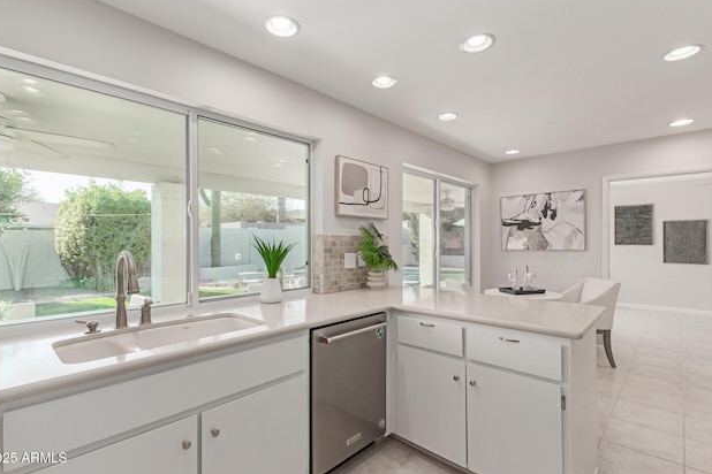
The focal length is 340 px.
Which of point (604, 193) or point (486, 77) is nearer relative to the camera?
point (486, 77)

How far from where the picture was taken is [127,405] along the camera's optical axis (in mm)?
1102

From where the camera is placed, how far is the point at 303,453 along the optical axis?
1.63 m

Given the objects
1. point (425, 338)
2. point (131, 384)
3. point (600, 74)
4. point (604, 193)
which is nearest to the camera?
point (131, 384)

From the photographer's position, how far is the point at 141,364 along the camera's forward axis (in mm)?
1112

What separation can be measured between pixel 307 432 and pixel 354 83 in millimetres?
2239

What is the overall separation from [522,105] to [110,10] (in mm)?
2924

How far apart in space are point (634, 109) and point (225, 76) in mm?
3431

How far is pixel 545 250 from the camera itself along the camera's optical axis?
15.4 ft

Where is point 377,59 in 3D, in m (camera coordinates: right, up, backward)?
(0.13, 1.13, -2.15)

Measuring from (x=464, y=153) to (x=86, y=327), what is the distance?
4.30 metres

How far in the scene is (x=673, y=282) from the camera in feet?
18.8

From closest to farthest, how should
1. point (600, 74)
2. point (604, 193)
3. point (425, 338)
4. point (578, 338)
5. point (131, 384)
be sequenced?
point (131, 384), point (578, 338), point (425, 338), point (600, 74), point (604, 193)

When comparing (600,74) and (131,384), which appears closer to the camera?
(131,384)

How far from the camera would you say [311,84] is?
2.48 metres

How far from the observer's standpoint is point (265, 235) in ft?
7.86

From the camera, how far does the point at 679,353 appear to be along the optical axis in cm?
360

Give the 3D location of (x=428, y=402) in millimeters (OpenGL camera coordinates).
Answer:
(405, -930, -1930)

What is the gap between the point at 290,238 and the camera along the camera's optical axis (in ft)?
8.46

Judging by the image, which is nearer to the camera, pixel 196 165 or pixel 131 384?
pixel 131 384

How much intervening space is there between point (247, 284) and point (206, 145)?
3.05 ft

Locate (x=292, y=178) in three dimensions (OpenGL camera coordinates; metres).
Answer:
(-0.49, 0.44, -2.59)

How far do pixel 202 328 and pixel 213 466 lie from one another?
66 cm
